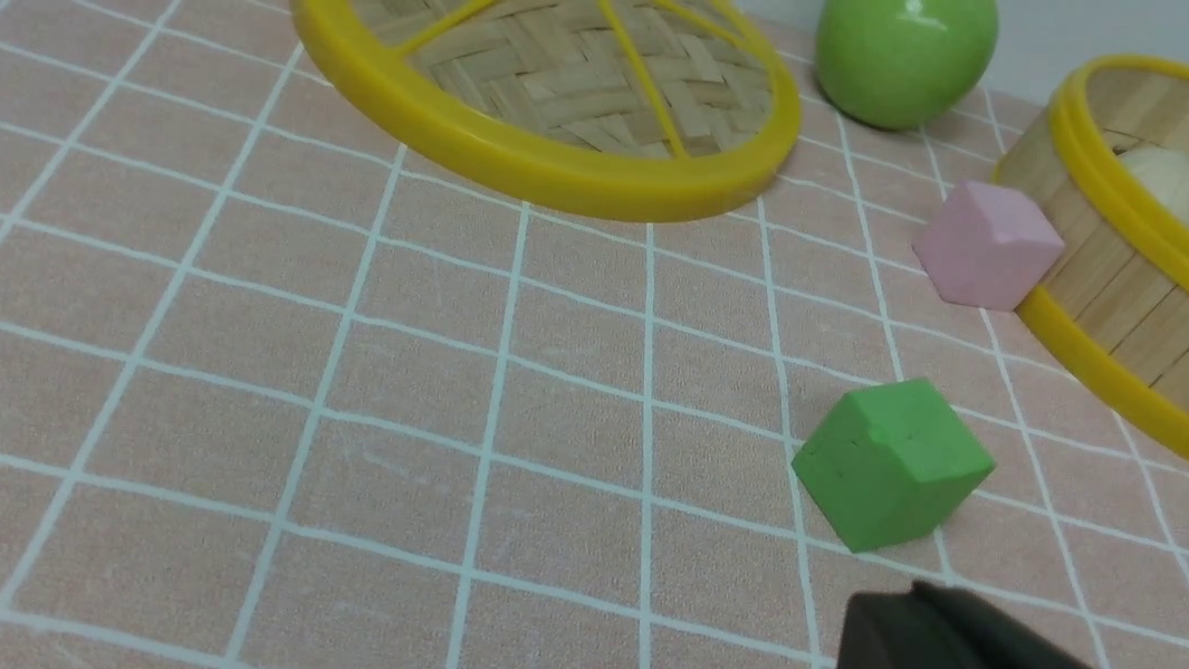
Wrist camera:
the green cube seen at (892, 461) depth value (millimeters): 271
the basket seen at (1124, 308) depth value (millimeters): 374
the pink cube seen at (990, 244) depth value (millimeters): 378
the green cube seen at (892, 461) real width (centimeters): 4.6
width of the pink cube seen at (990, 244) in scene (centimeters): 4.6
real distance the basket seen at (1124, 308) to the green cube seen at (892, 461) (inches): 6.6
